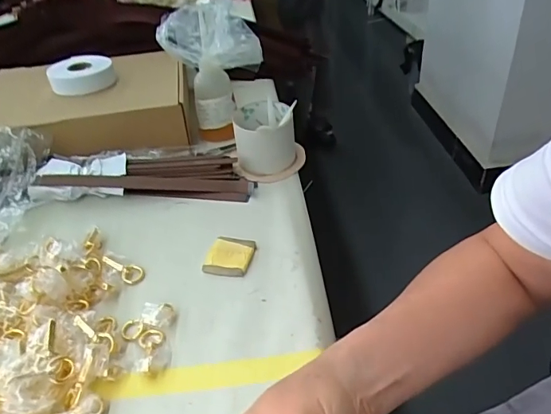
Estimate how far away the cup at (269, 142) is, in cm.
62.4
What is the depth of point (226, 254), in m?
0.488
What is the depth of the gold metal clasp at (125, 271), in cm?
48.5
